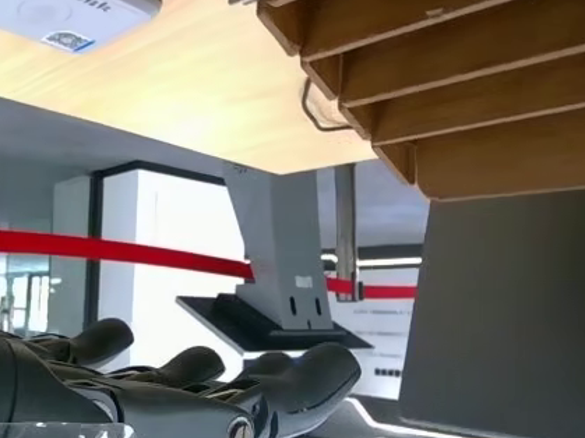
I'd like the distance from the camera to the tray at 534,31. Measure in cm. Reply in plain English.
The tray at 534,31 has a depth from the camera of 18.2cm.
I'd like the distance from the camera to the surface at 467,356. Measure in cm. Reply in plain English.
The surface at 467,356 has a depth from the camera of 29.1cm.
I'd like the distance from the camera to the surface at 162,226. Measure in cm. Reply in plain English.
The surface at 162,226 has a depth from the camera of 338.3cm.
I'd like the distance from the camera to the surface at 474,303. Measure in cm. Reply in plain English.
The surface at 474,303 has a depth from the camera of 30.2cm.
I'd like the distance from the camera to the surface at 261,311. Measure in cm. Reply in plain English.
The surface at 261,311 has a depth from the camera of 154.4cm.
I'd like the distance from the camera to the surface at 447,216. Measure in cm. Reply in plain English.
The surface at 447,216 has a depth from the camera of 33.6cm.
